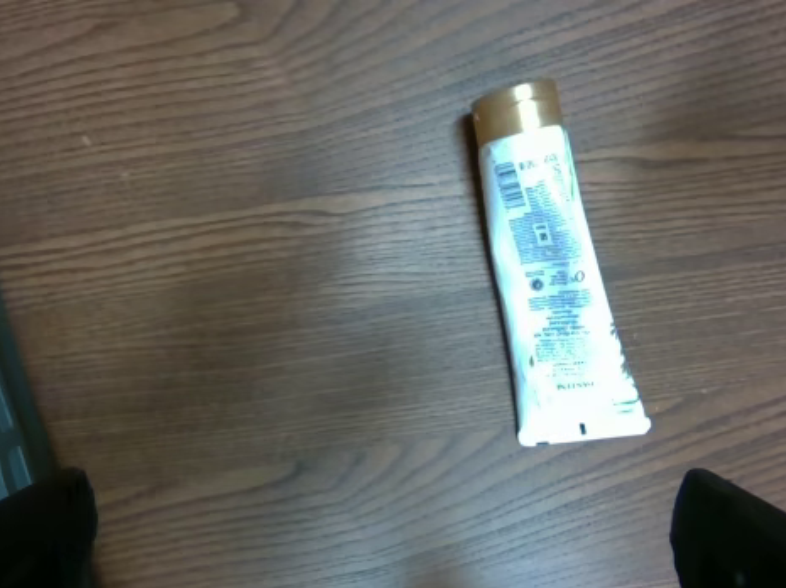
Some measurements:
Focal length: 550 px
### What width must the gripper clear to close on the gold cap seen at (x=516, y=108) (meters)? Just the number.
0.025

